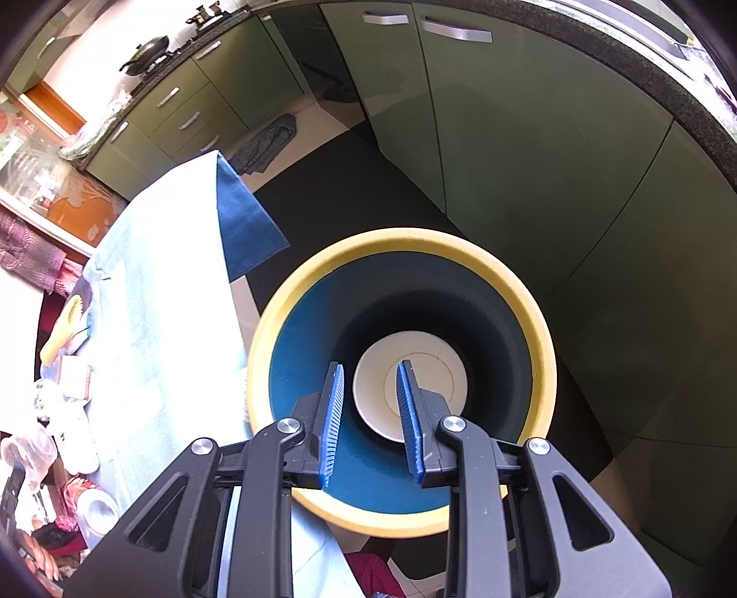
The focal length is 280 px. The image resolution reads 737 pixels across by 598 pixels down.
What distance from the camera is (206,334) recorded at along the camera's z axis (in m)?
0.223

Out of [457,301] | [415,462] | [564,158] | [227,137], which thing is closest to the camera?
[415,462]

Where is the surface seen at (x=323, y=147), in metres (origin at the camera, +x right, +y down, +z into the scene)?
(-0.203, -0.744, 1.204)

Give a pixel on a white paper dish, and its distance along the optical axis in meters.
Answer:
(442, 368), 0.305 meters

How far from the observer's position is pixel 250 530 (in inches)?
1.59

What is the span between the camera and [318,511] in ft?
0.535

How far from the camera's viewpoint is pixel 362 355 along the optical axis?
33.5 cm

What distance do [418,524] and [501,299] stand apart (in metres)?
0.170

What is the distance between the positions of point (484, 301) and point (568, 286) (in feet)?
1.241

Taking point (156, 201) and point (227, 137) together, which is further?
point (227, 137)

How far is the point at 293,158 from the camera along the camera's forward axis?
4.192 ft

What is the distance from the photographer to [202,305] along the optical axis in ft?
0.770

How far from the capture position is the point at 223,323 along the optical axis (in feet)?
0.810

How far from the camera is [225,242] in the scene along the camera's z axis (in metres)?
0.451

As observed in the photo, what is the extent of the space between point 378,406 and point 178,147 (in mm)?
1752

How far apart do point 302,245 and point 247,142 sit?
1021mm

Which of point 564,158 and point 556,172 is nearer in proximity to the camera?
point 564,158

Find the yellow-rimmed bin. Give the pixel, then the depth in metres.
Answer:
(415,237), 0.203 metres

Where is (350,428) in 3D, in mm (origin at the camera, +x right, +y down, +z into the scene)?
(-17, 140, 298)
